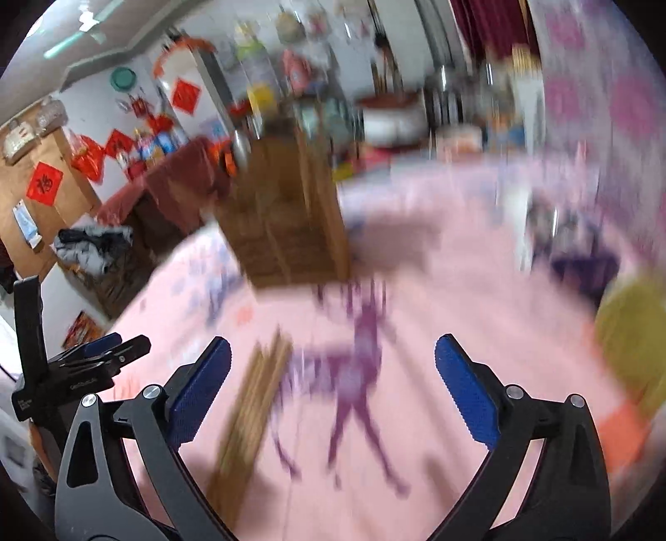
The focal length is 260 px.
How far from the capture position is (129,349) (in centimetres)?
16.0

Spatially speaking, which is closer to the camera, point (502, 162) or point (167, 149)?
point (502, 162)

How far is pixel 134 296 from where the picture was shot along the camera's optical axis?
1.702m

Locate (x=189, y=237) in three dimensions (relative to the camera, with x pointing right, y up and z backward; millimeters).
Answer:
(-1093, 216, -1723)

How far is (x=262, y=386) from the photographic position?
238mm

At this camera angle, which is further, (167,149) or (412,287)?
(167,149)

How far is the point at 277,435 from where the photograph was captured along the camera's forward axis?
0.626 ft

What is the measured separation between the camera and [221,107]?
1935mm

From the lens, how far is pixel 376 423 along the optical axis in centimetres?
17.8

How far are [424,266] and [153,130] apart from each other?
10.250 feet

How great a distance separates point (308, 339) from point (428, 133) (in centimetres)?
77.3

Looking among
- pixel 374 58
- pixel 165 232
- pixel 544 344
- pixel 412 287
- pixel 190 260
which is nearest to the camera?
pixel 544 344

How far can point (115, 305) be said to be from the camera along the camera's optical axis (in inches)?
59.52

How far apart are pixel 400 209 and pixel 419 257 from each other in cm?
14.5

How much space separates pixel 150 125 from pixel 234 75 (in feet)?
3.721

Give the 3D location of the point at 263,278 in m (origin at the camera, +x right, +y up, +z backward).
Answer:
(-0.096, -0.017, -0.342)

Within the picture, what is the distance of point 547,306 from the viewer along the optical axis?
0.195 m

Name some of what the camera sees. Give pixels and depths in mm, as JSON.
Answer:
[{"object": "pink desk", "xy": [458, 300], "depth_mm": 247}]
